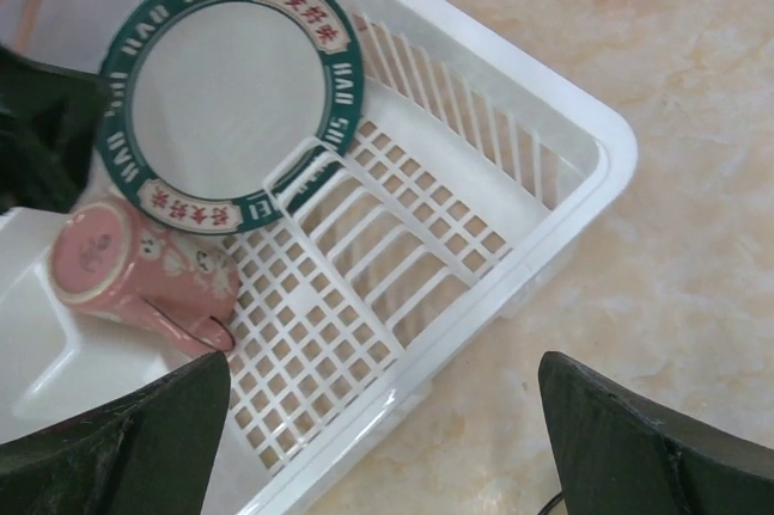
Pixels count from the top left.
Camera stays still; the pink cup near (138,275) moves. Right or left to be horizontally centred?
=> right
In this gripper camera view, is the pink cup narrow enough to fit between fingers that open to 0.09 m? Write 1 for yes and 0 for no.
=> 1
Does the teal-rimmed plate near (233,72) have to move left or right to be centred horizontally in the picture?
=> right
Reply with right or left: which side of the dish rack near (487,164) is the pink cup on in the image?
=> left
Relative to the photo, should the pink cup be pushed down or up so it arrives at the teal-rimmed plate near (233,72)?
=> up
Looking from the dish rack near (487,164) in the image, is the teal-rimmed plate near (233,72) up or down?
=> up
